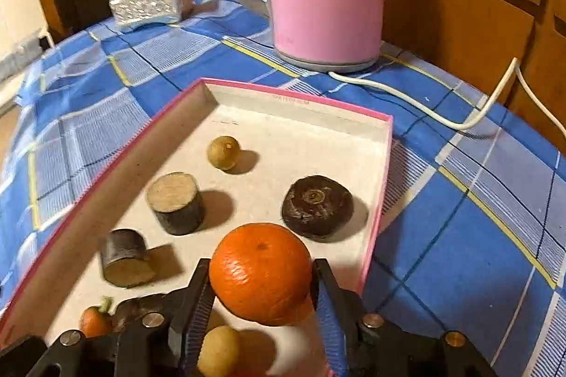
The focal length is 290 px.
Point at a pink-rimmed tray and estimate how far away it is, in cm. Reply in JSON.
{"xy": [306, 104], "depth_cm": 23.9}
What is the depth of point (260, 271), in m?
0.10
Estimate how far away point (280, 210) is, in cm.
18.2
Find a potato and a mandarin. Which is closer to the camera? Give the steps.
Potato: at (219, 351), depth ~ 11.7 cm
Mandarin: at (260, 273), depth ~ 9.5 cm
Depths: 9.5 < 11.7
Closer to the camera: mandarin
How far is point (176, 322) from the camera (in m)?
0.08
